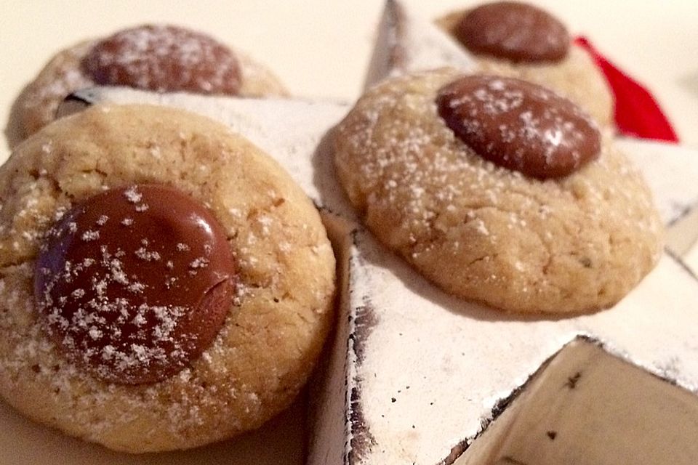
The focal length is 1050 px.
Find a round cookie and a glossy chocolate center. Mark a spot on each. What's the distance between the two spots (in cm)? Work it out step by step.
Round cookie: pixel (494, 205), depth: about 13.7 cm
Glossy chocolate center: pixel (134, 283), depth: about 12.5 cm
Difference across the image: about 4.6 cm
Depth difference = 13.7 - 12.5 = 1.2 cm
Total distance = sqrt(difference across the image^2 + depth difference^2) = sqrt(4.6^2 + 1.2^2) = 4.8 cm
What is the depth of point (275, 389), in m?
0.133
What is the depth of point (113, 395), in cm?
12.8
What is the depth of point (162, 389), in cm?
12.8
